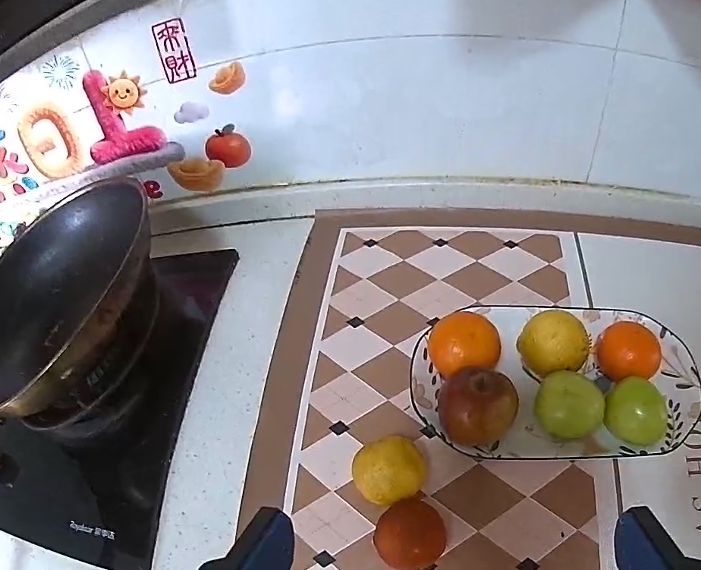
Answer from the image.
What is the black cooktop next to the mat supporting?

A dark pan is resting tilted on the cooktop.

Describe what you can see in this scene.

A kitchen counter has a brown and white diamond-patterned mat with fruit on it, some of it gathered on a patterned dish. To the left, a dark pan sits tilted over a black cooktop. The pale tiled wall behind is decorated with colourful stickers.

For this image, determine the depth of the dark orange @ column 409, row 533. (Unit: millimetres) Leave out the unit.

292

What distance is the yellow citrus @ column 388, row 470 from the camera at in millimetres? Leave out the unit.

327

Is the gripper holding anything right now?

No, it looks empty.

